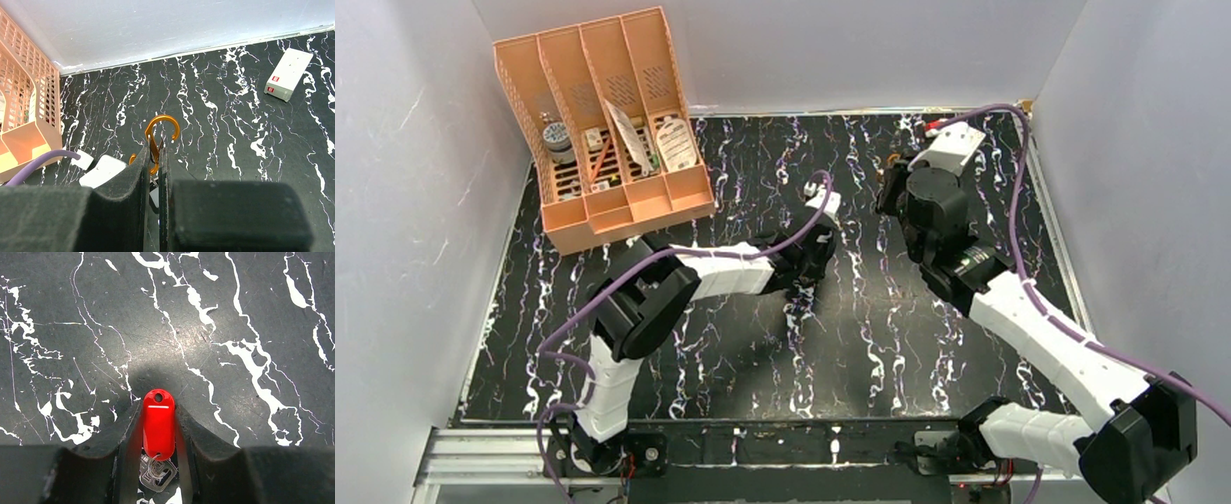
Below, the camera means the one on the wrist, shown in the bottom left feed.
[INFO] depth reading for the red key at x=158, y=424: 136 millimetres
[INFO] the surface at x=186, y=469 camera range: 79 millimetres
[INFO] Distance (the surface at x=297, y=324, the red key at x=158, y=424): 123 millimetres
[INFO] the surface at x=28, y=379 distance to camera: 144 millimetres
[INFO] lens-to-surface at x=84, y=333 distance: 147 millimetres
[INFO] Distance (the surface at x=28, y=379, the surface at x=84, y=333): 49 millimetres
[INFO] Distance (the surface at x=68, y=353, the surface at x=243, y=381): 123 millimetres
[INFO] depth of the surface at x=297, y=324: 160 millimetres
